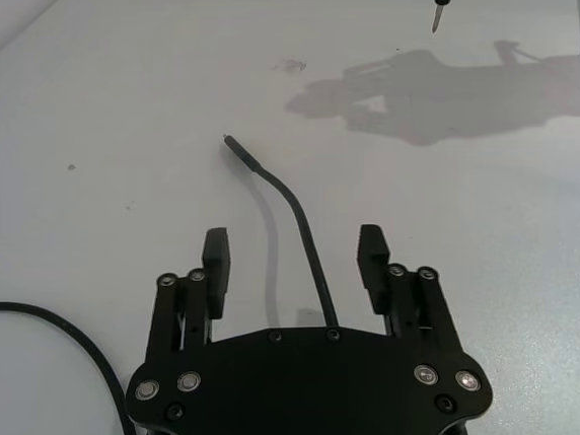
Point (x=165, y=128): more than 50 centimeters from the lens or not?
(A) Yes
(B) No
B
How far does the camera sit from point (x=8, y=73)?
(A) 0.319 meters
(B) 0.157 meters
A
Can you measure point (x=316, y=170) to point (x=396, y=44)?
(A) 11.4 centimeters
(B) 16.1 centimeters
B
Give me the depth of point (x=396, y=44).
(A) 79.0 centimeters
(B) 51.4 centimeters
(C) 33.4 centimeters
C
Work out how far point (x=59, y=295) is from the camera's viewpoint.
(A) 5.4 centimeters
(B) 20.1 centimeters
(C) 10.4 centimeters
B
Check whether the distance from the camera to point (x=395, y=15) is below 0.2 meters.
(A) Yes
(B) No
B
